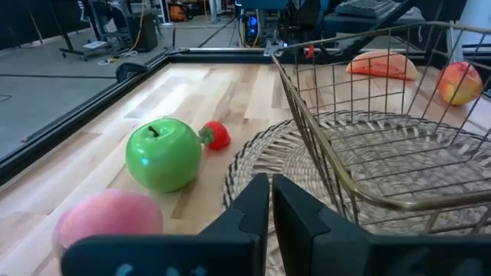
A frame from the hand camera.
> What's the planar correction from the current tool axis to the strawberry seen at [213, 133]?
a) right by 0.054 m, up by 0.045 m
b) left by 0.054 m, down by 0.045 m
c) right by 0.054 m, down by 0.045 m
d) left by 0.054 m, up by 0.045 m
b
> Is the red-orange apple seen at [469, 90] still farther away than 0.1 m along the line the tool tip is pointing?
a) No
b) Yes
b
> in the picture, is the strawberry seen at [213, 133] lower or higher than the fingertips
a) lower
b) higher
b
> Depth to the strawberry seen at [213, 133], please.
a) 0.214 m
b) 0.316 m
b
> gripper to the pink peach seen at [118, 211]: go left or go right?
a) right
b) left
b
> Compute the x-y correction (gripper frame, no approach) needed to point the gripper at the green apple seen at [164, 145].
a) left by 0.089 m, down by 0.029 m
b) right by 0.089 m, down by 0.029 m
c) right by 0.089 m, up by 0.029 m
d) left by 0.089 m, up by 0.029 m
a
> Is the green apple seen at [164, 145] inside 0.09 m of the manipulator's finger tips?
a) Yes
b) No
b
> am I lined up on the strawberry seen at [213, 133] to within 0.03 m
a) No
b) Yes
a
